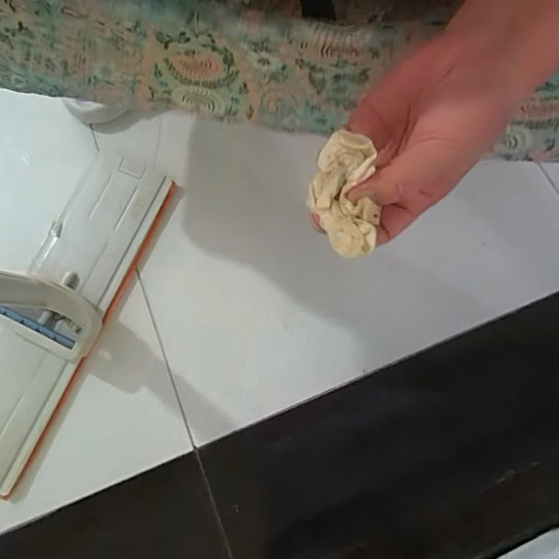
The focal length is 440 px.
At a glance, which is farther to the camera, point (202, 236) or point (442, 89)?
point (202, 236)

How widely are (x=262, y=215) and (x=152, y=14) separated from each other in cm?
38.0

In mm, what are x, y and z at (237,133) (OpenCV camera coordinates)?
(-64, -219, 632)

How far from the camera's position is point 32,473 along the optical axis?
50.9cm

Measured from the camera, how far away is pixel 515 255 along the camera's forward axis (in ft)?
2.119

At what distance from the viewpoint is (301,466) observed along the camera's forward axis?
0.793 meters

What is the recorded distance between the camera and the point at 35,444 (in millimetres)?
512

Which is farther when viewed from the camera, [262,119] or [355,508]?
[355,508]

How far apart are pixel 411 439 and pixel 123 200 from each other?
58.0 cm

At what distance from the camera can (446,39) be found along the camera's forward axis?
231 millimetres

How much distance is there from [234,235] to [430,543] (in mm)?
453

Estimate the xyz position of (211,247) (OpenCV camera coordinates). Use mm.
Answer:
(-96, -47, 601)

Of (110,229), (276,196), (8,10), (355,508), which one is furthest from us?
(355,508)

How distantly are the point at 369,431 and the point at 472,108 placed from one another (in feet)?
2.248

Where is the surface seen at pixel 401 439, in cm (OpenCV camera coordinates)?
(18.9, 25.0, 77.3)

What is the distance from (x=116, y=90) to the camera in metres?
0.369

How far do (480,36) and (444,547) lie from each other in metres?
0.582

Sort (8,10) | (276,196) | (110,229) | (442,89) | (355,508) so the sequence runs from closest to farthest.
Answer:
(442,89) → (8,10) → (110,229) → (276,196) → (355,508)

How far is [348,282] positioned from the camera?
612 millimetres

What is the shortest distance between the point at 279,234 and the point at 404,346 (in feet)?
0.708

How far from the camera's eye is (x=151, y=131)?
1.989ft

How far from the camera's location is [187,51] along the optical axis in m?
0.314

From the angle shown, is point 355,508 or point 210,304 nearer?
point 210,304
